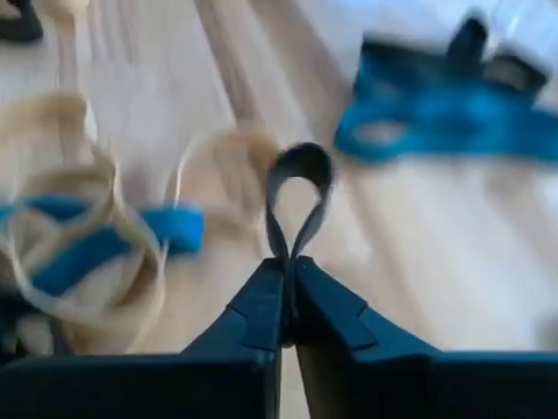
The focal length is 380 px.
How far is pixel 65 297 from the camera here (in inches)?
5.85

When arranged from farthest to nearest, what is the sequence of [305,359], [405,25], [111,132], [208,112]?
1. [405,25]
2. [208,112]
3. [111,132]
4. [305,359]

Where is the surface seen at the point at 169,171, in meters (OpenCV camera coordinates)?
(-0.058, -0.020, 0.195)

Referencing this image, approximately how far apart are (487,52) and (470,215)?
0.543 ft

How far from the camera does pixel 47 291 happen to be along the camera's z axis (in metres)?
0.142

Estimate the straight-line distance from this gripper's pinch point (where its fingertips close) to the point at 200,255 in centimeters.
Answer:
7.4

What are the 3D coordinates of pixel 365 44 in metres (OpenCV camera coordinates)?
(0.058, -0.112, 0.259)

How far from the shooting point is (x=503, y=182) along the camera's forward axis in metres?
0.235

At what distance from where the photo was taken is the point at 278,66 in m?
0.260

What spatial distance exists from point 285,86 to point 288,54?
0.123ft

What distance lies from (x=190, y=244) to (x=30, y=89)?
150 millimetres

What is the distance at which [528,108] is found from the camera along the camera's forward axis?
0.260 m

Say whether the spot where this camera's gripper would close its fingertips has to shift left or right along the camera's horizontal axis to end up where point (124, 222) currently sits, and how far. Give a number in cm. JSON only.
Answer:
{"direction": "left", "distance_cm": 6.4}

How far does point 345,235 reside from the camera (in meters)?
0.193

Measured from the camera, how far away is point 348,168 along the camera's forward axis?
219mm

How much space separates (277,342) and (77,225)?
126mm

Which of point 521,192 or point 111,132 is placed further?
point 521,192

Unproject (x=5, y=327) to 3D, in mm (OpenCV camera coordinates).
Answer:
(-89, 38, 115)

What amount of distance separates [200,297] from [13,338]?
69mm

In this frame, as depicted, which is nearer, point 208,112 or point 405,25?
point 208,112

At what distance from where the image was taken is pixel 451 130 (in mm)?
240

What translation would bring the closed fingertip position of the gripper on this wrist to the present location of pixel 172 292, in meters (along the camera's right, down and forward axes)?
(-0.049, 0.017, 0.050)

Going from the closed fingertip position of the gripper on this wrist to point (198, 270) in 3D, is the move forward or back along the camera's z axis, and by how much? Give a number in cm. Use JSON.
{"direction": "forward", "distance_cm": 5.8}

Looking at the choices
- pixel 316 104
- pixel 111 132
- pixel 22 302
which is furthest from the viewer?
pixel 316 104

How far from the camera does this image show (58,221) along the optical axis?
15.7cm

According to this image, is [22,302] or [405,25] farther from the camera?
[405,25]

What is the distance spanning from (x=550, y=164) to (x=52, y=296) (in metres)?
0.289
